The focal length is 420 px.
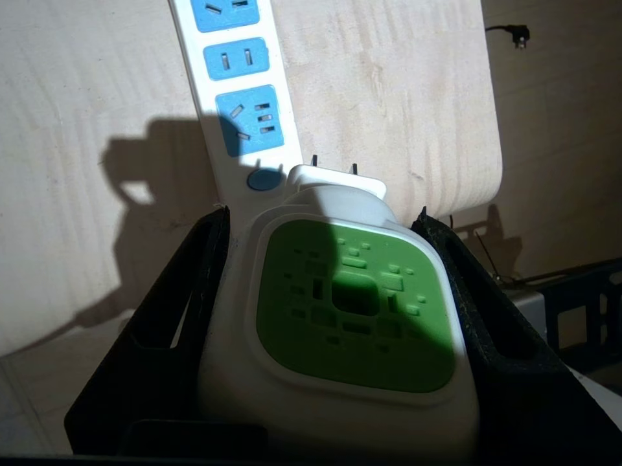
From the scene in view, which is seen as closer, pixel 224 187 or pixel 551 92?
pixel 224 187

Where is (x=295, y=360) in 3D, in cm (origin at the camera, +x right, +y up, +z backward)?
(-0.3, -2.2, -7.2)

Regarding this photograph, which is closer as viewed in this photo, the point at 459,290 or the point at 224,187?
the point at 459,290

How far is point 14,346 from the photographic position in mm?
244

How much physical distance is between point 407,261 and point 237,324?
40 millimetres

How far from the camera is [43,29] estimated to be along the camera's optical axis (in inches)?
8.79

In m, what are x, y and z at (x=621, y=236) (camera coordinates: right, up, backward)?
(0.864, -0.011, -1.228)

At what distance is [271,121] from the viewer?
0.776 ft

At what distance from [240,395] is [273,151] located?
0.18 m

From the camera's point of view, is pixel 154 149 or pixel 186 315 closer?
pixel 186 315

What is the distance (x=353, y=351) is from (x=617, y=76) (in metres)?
1.34

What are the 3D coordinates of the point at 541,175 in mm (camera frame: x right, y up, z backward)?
(590, 148, -1122)

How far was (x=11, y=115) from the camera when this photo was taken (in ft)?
0.74

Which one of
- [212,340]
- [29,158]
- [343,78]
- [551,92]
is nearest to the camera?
[212,340]

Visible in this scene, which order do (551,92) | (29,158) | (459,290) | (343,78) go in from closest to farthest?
(459,290) → (29,158) → (343,78) → (551,92)

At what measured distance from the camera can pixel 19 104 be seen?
0.23 meters

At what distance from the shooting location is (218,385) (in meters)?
0.07

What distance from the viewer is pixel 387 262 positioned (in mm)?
92

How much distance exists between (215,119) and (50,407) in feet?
3.42

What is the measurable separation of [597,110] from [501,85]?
276mm

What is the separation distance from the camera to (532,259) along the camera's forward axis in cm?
117.6

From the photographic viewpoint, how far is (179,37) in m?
0.22

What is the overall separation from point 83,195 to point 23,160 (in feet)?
0.12
